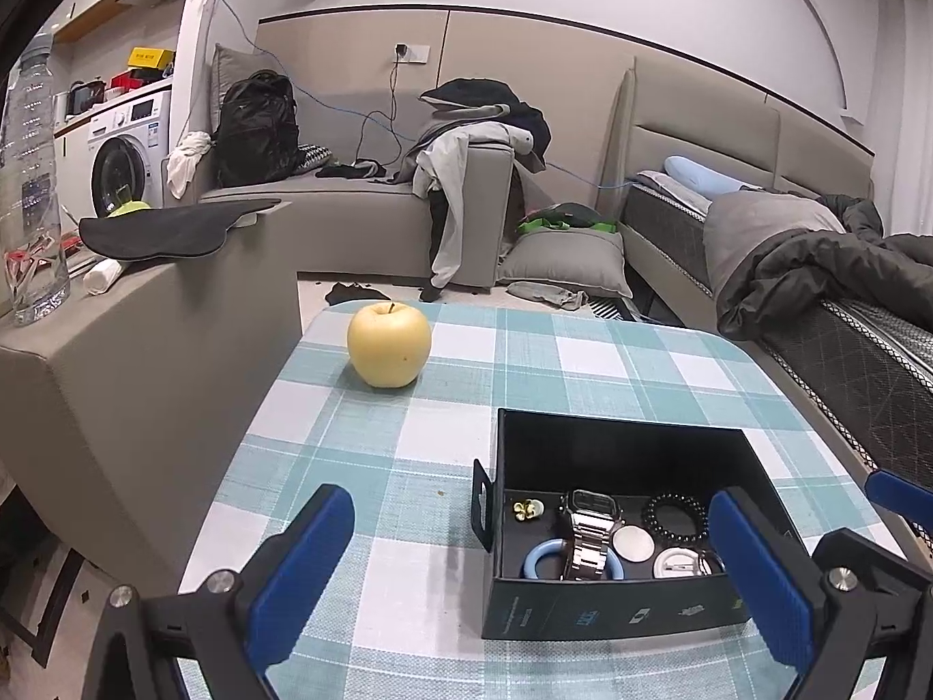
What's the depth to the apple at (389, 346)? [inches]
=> 12.9
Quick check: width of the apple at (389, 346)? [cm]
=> 7.4
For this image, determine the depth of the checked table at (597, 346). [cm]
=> 49.8
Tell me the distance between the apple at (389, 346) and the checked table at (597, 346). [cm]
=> 25.9
